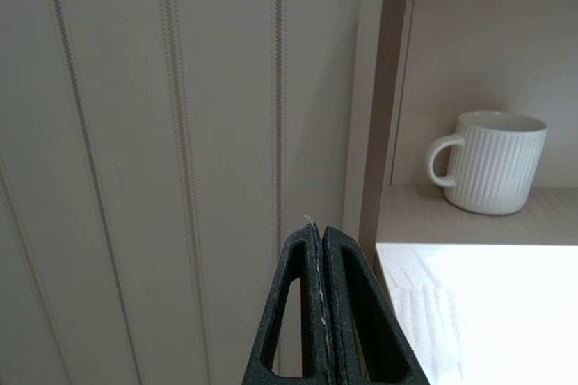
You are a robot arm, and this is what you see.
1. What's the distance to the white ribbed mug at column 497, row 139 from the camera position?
42.9 cm
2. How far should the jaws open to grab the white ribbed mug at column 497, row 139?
10.5 cm
